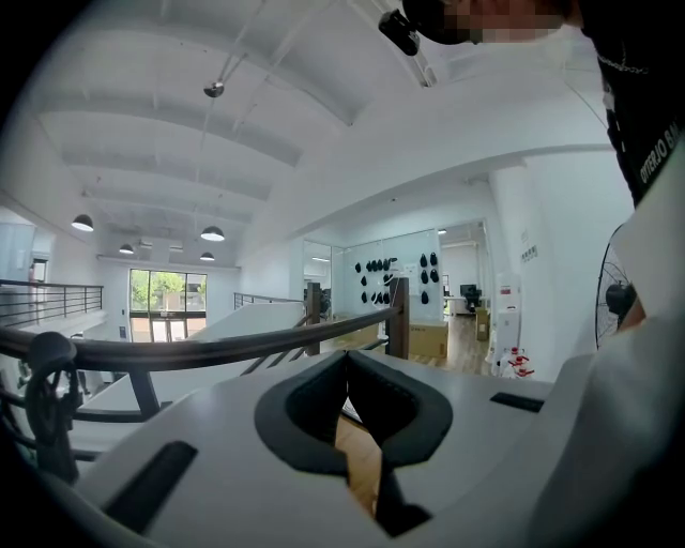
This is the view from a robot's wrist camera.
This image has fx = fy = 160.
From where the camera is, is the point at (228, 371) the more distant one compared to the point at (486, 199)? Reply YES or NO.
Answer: NO
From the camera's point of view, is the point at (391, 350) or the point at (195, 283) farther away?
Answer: the point at (195, 283)
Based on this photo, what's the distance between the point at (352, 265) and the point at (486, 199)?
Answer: about 3.33 meters
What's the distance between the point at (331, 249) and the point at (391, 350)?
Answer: about 3.37 meters
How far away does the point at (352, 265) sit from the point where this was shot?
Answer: about 4.25 meters
